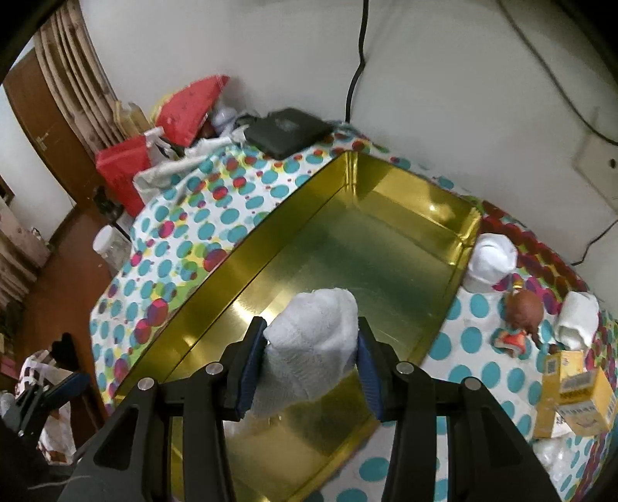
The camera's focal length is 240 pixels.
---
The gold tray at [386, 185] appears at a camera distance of 22.9 cm.
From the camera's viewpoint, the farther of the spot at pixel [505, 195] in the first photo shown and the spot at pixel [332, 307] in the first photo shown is the spot at pixel [505, 195] in the first photo shown.
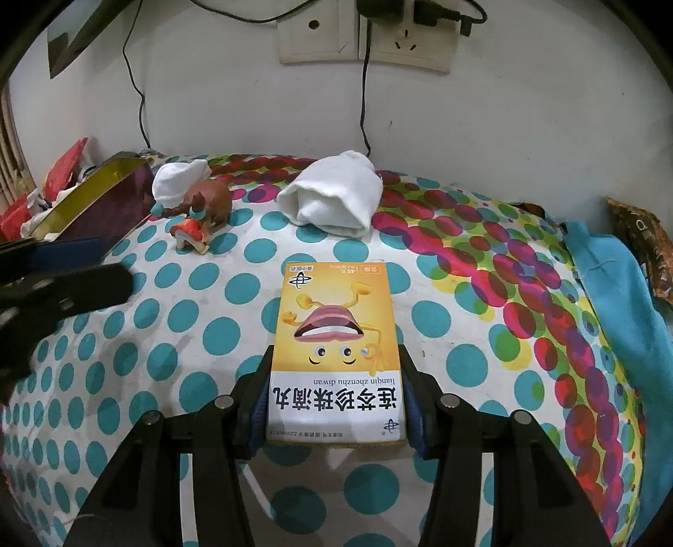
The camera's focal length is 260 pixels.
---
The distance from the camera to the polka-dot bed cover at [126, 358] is 12.1 cm.
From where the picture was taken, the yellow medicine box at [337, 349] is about 9.8 cm away.
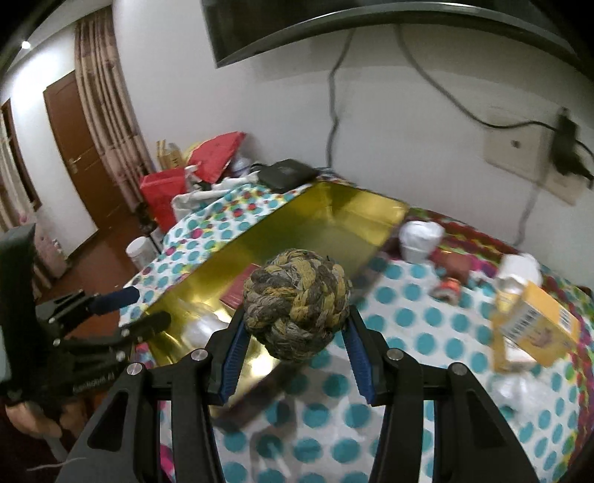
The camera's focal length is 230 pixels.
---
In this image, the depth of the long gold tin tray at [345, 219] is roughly 34.7 cm.
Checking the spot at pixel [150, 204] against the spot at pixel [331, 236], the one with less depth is the spot at pixel [331, 236].
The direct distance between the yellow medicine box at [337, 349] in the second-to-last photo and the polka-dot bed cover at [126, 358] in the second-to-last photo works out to 13.9 cm.
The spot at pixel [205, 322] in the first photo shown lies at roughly 19.0 cm from the camera.
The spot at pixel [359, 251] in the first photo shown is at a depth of 22.1 cm.
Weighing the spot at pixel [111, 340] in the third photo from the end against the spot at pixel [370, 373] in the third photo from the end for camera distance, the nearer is the spot at pixel [370, 373] in the third photo from the end.
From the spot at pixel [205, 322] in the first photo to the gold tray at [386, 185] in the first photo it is 21.9 cm.
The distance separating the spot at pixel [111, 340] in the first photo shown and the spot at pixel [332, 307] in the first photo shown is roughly 28.5 cm.
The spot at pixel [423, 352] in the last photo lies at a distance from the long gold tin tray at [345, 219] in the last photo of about 22.7 cm.
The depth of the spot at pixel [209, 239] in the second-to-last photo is 18.6 cm.
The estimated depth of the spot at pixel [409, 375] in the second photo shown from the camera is 9.0 cm.
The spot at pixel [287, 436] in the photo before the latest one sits 7.8 cm from the camera.
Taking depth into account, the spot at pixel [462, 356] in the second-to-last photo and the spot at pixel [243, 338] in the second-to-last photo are 11.9 cm apart.
